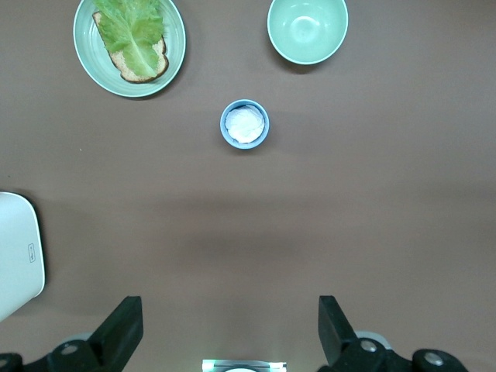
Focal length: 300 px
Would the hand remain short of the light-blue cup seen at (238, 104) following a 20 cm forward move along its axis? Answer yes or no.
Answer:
yes
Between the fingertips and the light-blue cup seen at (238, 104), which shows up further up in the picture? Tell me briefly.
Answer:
The light-blue cup seen at (238, 104) is further up in the picture.
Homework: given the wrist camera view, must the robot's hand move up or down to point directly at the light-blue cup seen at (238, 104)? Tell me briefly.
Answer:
Up, in its own frame.
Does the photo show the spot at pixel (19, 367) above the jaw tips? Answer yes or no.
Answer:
No.
